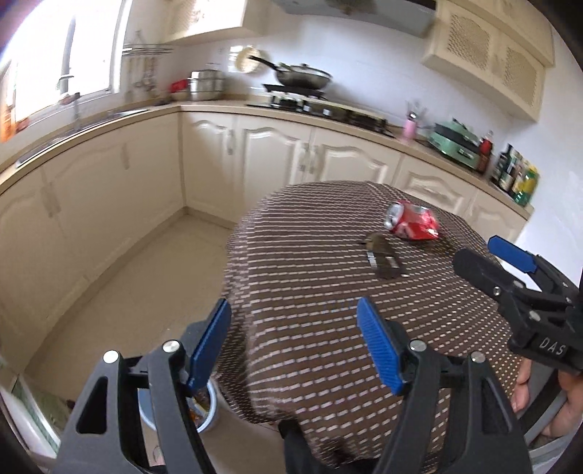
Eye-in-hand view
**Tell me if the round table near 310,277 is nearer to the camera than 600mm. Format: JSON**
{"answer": true}

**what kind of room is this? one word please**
kitchen

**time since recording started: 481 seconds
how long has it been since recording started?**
481 seconds

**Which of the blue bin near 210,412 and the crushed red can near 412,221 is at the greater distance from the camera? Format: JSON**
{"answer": "blue bin"}

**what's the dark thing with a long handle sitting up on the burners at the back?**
it's a frying pan or wok.

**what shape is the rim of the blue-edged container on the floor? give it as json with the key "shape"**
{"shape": "round"}

